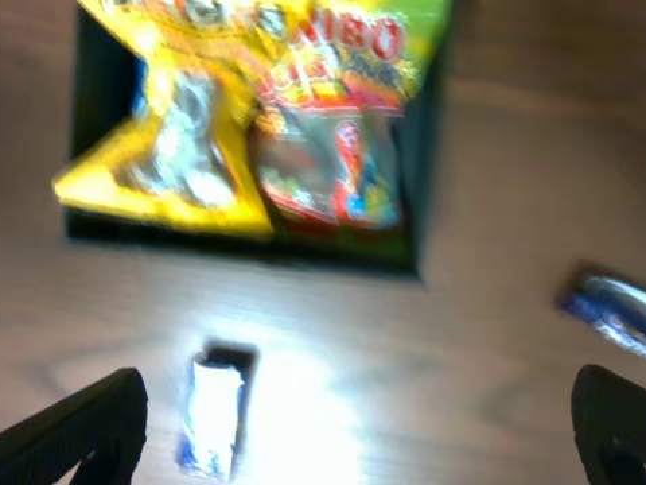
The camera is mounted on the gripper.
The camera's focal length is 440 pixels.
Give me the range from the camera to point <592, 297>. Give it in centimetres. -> approx. 27.7 cm
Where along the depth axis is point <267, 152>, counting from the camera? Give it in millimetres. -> approx. 279 mm
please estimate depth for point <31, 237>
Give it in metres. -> approx. 0.326 m
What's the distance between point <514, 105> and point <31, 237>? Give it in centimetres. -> approx. 35.5 cm
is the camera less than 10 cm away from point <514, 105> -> no
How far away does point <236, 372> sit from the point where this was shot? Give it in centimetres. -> approx. 30.3 cm
